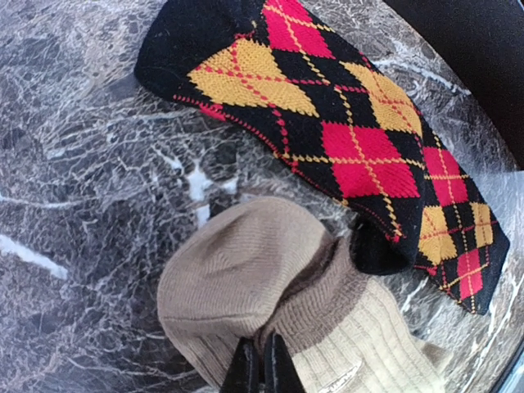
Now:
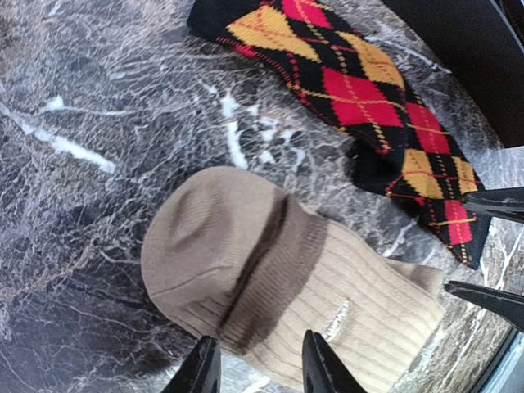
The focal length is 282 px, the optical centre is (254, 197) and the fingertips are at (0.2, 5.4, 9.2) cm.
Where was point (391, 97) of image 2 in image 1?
[407, 153]
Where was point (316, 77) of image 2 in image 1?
[311, 138]
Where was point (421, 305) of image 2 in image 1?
[427, 382]
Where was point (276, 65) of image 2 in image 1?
[257, 132]
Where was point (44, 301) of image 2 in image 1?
out of view
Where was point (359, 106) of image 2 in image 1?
[367, 167]
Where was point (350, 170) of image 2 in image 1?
[352, 245]
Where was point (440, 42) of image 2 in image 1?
[465, 62]
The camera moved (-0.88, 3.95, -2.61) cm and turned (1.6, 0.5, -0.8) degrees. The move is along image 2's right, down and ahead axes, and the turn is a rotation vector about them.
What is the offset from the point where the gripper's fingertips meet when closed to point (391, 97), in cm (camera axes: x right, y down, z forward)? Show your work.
Same point in image 1: (407, 153)
Lens distortion: too large to triangulate
Estimated depth ≈ 14.0 cm
Right of the camera ≈ 7.8 cm
Down from the camera ≈ -5.7 cm
From the fingertips = (right, down, depth) − fingertips = (7.8, -5.7, 14.0) − (0.2, 5.4, 9.2) = (7.6, -11.1, 4.8) cm
Between the fingers? no
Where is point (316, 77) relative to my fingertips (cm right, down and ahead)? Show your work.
Same point in image 1: (311, 138)
Lens distortion: too large to triangulate
Estimated depth ≈ 12.9 cm
Right of the camera ≈ 3.1 cm
Down from the camera ≈ -6.0 cm
From the fingertips = (right, down, depth) − fingertips = (3.1, -6.0, 12.9) − (0.2, 5.4, 9.2) = (2.9, -11.4, 3.7) cm
Between the fingers? no
